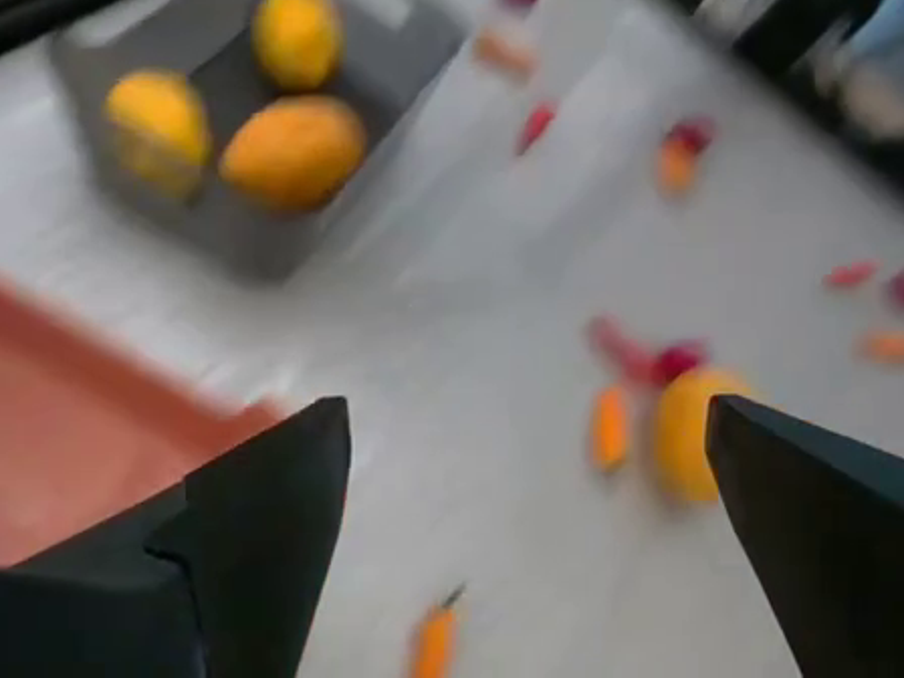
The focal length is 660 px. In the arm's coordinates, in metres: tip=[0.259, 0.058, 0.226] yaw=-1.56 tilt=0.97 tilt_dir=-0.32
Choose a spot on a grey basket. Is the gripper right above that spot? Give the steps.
Grey basket: pixel (404, 35)
Going straight down, the gripper lands at: (271, 610)
Offset right in the picture: about 0.020 m
Offset up in the picture: about 0.324 m
Picture right, in the arm's axes = (cos(yaw), sin(yaw)) = (cos(-1.56), sin(-1.56)) = (0.011, -1.000)
Picture up, in the arm's axes = (-sin(yaw), cos(yaw)) = (1.000, 0.011)
Move = offset right * picture right + offset up * picture up = 0.020 * (0.011, -1.000) + 0.324 * (1.000, 0.011) = (0.324, -0.016) m
Target = tip + move = (0.259, 0.058) + (0.324, -0.016) = (0.583, 0.042) m
Distance to move = sqrt(0.324^2 + (-0.016)^2) = 0.324 m
Lined up (within 0.02 m)? 0.324 >= 0.02, so no
